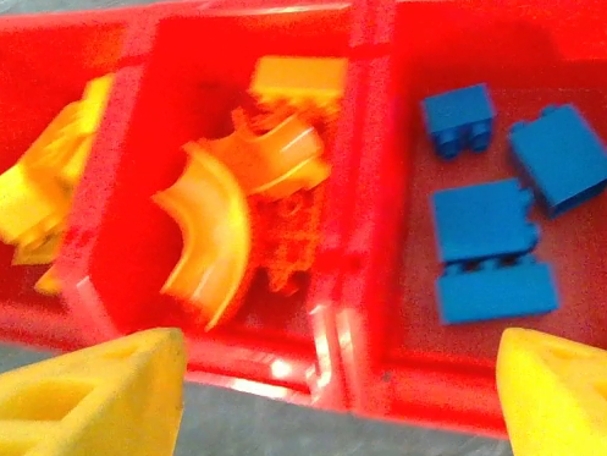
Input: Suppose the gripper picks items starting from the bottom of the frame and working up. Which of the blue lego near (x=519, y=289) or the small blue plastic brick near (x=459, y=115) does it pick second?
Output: The small blue plastic brick
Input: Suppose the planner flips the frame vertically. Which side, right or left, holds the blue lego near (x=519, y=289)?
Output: Right
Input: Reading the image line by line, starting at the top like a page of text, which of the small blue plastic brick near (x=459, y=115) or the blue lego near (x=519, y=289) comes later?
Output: The blue lego
